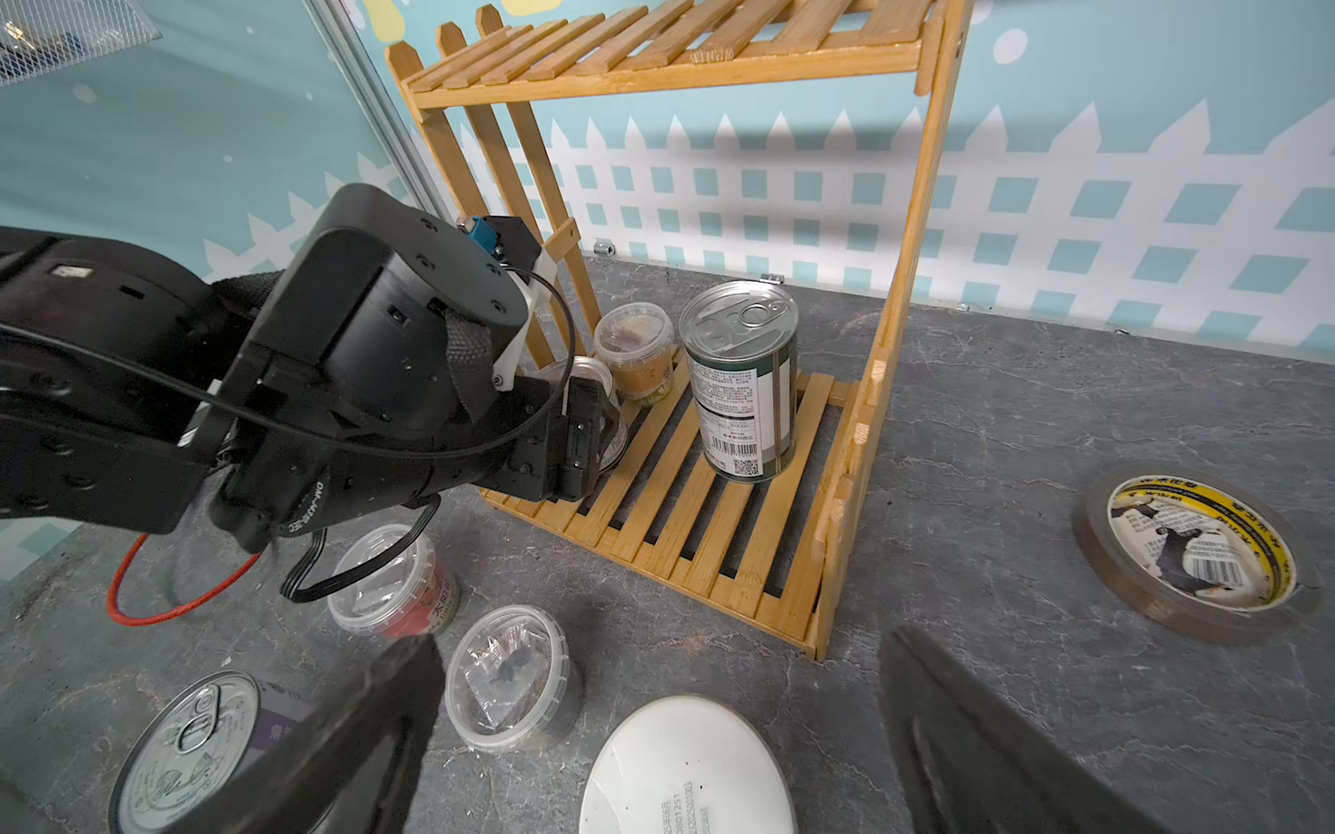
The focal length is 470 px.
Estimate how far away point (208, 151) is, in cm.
58.3
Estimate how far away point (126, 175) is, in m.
0.530
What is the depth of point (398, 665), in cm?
8.3
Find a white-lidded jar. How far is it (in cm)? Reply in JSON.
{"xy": [687, 764], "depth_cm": 19.2}
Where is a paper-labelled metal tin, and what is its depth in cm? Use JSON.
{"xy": [744, 383], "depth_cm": 29.7}
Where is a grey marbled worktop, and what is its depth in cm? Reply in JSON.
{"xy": [1012, 447], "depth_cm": 36.2}
